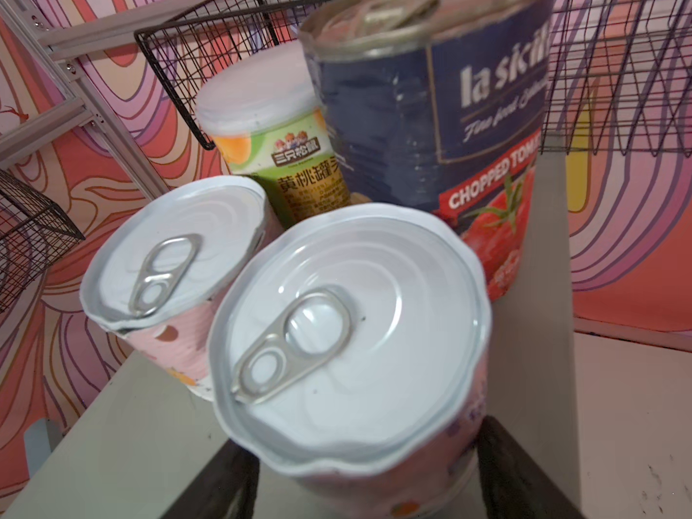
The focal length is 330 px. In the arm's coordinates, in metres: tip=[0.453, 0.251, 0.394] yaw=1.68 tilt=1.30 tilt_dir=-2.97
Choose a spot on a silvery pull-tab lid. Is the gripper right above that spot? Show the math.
Silvery pull-tab lid: pixel (349, 343)
Where the gripper would land: (359, 436)
Offset right in the picture ≈ 0.005 m (measured in the arm's xy plane; from this camera angle, the point appears left of the landing spot)
Offset up in the picture ≈ 0.010 m
Picture right, in the arm's axes = (cos(yaw), sin(yaw)) = (cos(1.68), sin(1.68)) = (-0.109, 0.994)
Picture up, in the arm's axes = (-sin(yaw), cos(yaw)) = (-0.994, -0.109)
Move = offset right × picture right + offset up × picture up = 0.005 × (-0.109, 0.994) + 0.010 × (-0.994, -0.109) = (-0.010, 0.004) m
Goal = tip + move = (0.453, 0.251) + (-0.010, 0.004) = (0.443, 0.255) m
Length of the move = √((-0.010)² + 0.004²) = 0.011 m
Lined up (within 0.02 m)? 0.011 < 0.02, so yes
